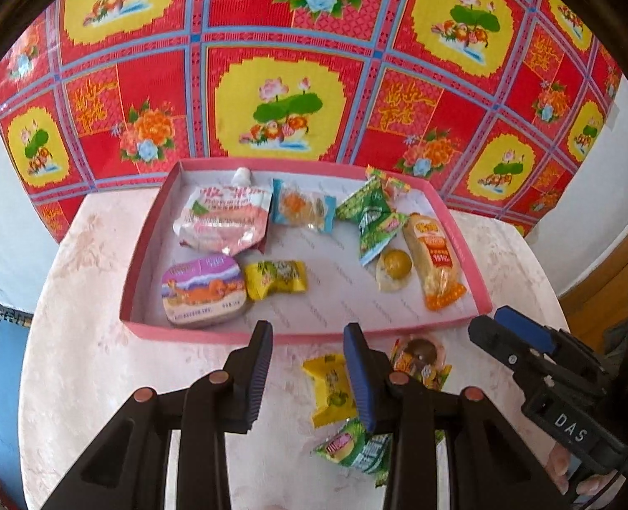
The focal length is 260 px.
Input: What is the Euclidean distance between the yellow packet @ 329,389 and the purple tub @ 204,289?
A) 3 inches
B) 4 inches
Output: B)
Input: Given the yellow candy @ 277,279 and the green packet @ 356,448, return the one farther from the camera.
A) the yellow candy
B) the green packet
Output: A)
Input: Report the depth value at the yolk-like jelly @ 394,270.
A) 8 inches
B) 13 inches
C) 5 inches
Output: A)
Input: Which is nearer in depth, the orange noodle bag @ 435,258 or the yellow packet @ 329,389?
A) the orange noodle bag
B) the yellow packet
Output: B)
